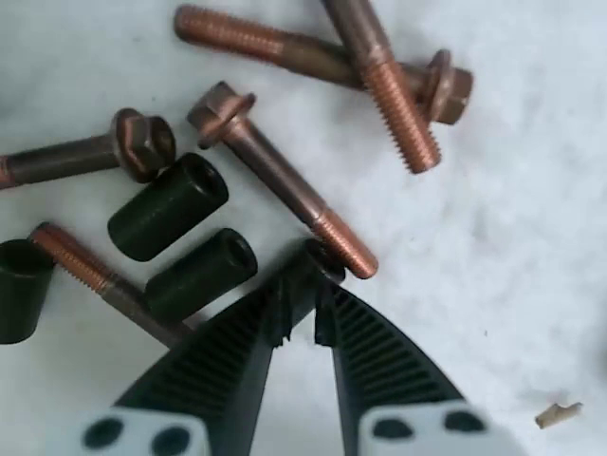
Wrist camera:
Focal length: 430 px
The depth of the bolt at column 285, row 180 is 12.4 cm.
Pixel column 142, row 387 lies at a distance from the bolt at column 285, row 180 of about 6.5 cm.
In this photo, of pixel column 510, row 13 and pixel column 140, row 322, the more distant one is pixel column 140, row 322.
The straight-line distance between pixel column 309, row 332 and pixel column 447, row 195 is 7.1 cm.
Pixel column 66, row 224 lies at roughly 14.2 cm from the camera.
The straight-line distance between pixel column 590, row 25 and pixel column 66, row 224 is 16.6 cm.
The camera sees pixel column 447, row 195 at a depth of 13.6 cm.
